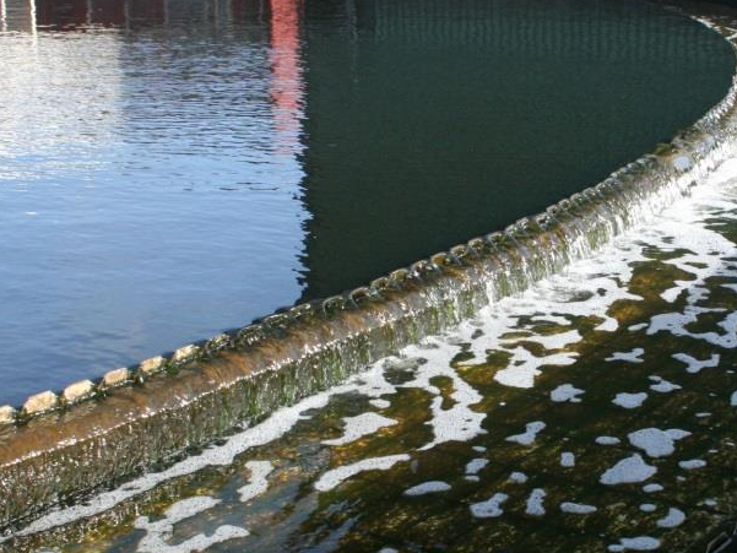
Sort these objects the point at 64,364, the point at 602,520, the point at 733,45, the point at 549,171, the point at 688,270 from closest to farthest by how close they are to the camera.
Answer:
1. the point at 602,520
2. the point at 64,364
3. the point at 688,270
4. the point at 549,171
5. the point at 733,45

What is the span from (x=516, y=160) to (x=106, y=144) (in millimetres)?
3412

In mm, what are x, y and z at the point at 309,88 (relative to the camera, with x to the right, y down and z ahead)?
(-570, -1850, 15909)

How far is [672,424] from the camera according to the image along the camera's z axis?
7.09 metres

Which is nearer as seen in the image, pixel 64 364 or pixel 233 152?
pixel 64 364

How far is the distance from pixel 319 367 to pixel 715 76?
9.37 m

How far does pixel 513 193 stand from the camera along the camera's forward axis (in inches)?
442

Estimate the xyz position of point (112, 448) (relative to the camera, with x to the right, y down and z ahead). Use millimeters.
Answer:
(-1033, 698, 6600)

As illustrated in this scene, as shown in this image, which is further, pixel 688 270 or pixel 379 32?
pixel 379 32

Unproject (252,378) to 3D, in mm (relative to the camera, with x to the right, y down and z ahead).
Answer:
(-517, 457, 7232)

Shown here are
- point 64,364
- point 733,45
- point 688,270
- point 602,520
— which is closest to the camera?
point 602,520

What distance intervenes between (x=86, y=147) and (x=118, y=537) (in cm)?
734

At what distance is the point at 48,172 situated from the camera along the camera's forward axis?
12.2 meters

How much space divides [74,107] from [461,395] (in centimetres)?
831

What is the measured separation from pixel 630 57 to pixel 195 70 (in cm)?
472

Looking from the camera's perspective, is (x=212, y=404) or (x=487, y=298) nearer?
(x=212, y=404)

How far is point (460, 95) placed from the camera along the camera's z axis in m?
15.2

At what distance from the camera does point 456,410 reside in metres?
7.42

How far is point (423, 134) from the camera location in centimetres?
1343

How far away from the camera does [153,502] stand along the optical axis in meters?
6.51

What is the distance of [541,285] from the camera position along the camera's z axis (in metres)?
9.30

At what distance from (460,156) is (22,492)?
6.82 metres

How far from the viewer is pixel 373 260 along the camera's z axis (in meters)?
9.72
